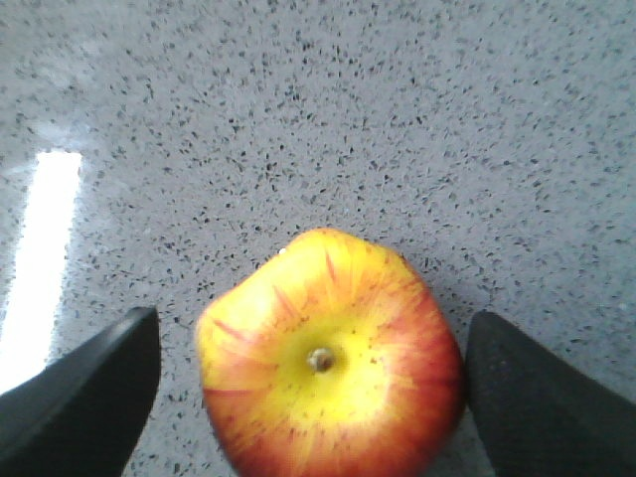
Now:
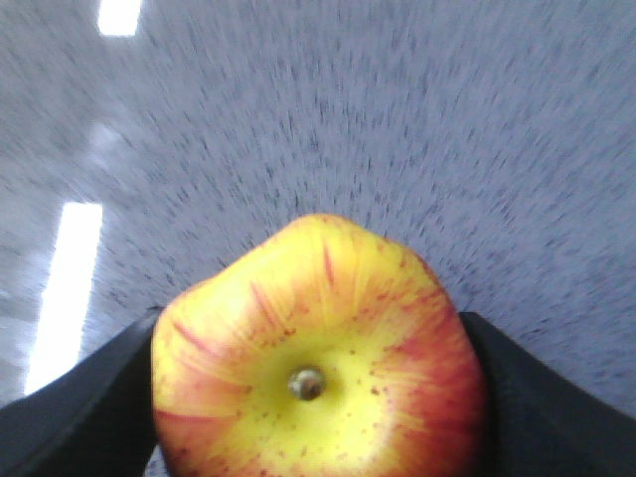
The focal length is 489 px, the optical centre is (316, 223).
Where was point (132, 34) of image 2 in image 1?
out of view
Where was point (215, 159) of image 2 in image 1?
[157, 98]
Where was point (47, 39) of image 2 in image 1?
out of view
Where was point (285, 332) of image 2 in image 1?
moved
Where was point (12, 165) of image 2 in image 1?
out of view
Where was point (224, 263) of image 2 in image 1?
[165, 240]
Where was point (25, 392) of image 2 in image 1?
out of view
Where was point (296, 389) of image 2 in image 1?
moved
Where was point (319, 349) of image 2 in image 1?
moved
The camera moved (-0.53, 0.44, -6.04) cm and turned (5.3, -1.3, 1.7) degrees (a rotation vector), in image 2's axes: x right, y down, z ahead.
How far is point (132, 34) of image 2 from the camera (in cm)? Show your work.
Match in image 1: out of view, so can't triangulate
Depth by eye ~ 27.8 cm
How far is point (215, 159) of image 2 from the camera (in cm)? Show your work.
Match in image 1: (157, 98)
Lens distortion: small
Without the rotation = (157, 98) rotated by (-5.3, 1.3, -1.7) degrees = (169, 150)
Shift in x = 169 - 215 = -46 px
Pixels from centre = 169 - 316 = -147 px
Depth = (focal length * move right - pixels from centre * move ahead) / shift = (489 * (-0.53) - (-147) * (-6.04)) / (-46) = (-259.17 - 887.88) / (-46) = -1147.05 / (-46) = 24.9 cm
